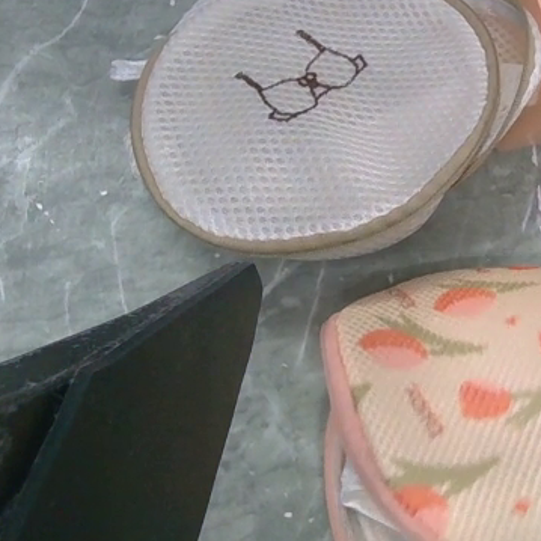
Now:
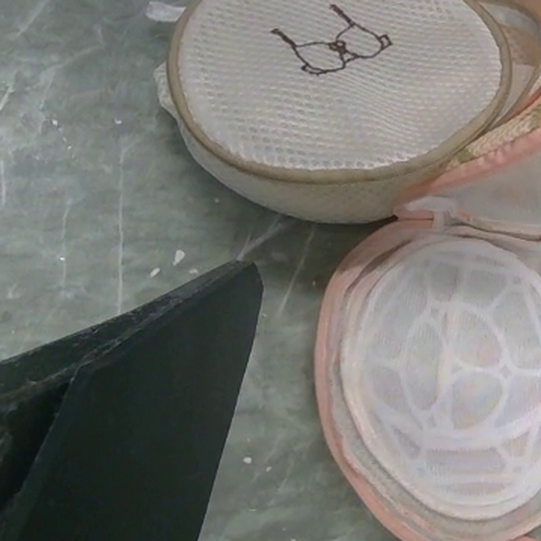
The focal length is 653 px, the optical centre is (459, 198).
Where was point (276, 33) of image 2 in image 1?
[240, 78]
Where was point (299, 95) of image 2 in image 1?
[268, 150]
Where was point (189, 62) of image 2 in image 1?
[152, 130]
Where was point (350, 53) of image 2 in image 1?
[322, 86]
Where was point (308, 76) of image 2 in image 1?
[276, 124]
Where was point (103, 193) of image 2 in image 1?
[100, 270]
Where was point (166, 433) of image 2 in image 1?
on the gripper
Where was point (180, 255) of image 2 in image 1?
hidden
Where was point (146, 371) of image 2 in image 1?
on the gripper
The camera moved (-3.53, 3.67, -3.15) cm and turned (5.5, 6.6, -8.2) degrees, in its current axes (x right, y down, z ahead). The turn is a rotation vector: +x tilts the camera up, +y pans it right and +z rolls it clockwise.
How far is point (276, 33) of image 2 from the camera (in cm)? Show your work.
In image 1: (240, 78)
Lens distortion: small
Corrected for the turn = (240, 78) rotated by (-5.5, -6.6, 8.2) degrees = (173, 102)
Disparity in x = 173 - 276 = -103 px
Pixels from centre = 173 - 459 = -286 px
Depth = (focal length · move right - pixels from centre · move ahead) / disparity = (653 · (-3.53) - (-286) · (-3.15)) / (-103) = (-2305.09 - 900.9) / (-103) = -3205.99 / (-103) = 31.1 cm
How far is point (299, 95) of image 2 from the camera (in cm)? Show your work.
In image 1: (268, 150)
Lens distortion: small
Corrected for the turn = (268, 150) rotated by (-5.5, -6.6, 8.2) degrees = (189, 179)
Disparity in x = 189 - 299 = -110 px
Pixels from centre = 189 - 459 = -270 px
Depth = (focal length · move right - pixels from centre · move ahead) / disparity = (653 · (-3.53) - (-270) · (-3.15)) / (-110) = (-2305.09 - 850.5) / (-110) = -3155.59 / (-110) = 28.7 cm
